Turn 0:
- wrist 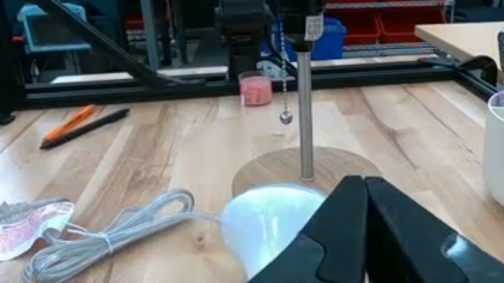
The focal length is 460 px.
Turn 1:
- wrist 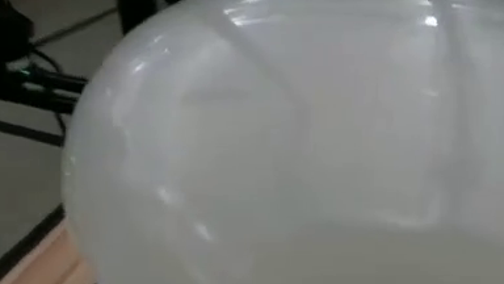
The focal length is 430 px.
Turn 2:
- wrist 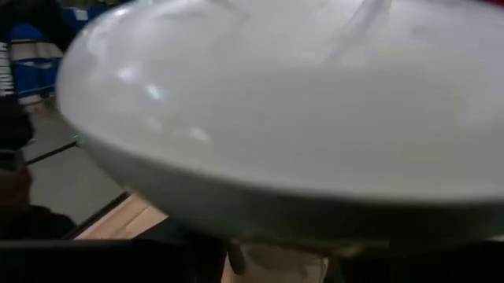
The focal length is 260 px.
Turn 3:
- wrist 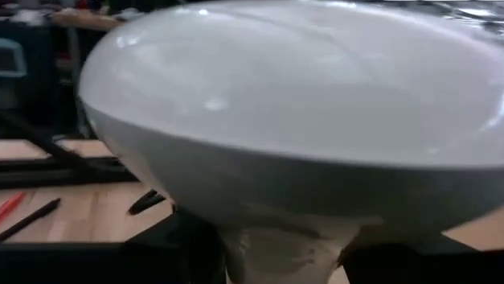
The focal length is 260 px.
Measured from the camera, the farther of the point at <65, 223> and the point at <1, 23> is the point at <1, 23>.
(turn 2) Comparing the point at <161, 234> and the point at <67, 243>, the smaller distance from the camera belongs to the point at <67, 243>.
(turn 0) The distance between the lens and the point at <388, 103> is 66.5 cm.
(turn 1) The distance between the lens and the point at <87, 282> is 41.6 cm.
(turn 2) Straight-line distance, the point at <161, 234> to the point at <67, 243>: 2.8 cm.
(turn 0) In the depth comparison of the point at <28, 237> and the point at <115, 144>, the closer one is the point at <28, 237>.
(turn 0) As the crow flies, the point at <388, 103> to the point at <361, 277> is 63.8 cm.
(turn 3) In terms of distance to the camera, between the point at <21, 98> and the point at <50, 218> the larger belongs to the point at <21, 98>.
